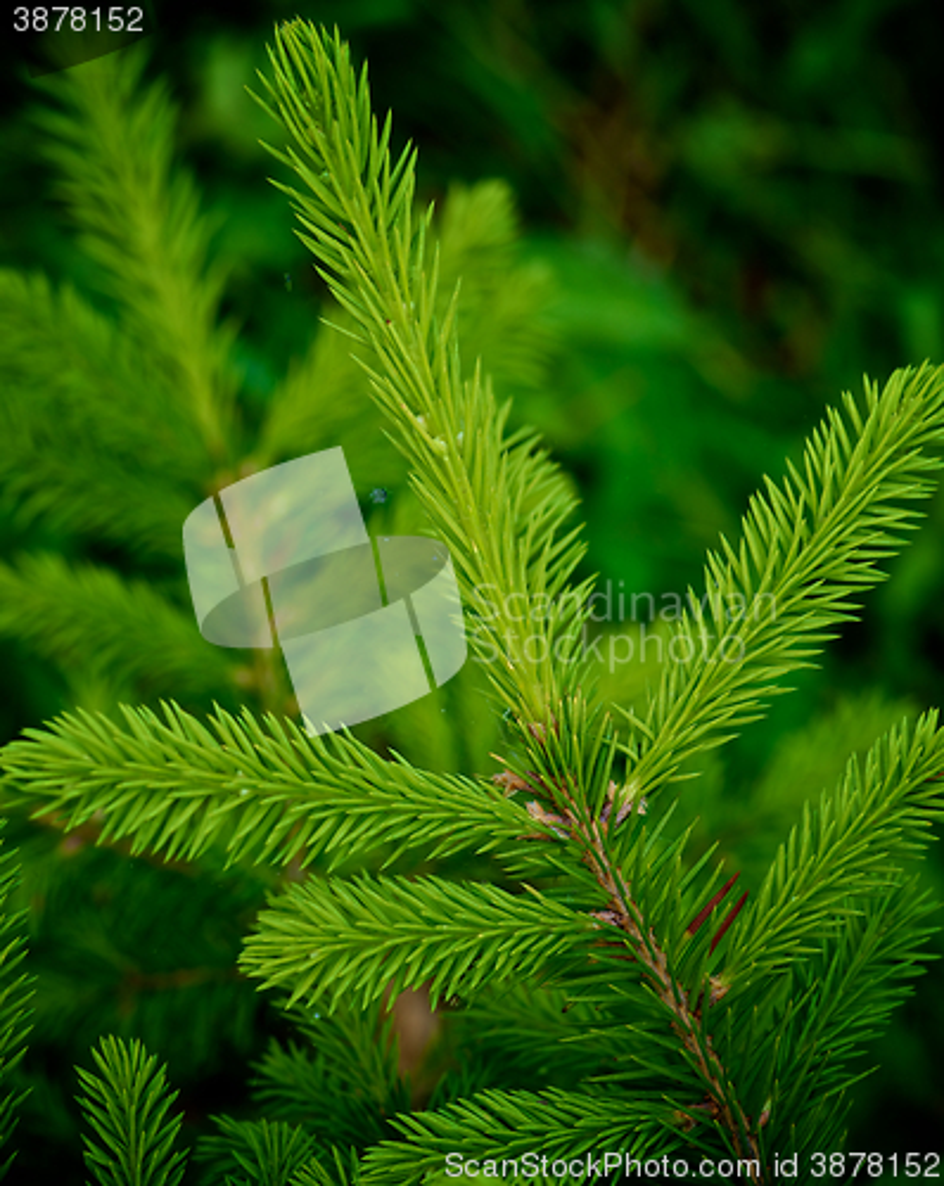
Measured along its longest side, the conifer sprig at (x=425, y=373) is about 4.7 in.
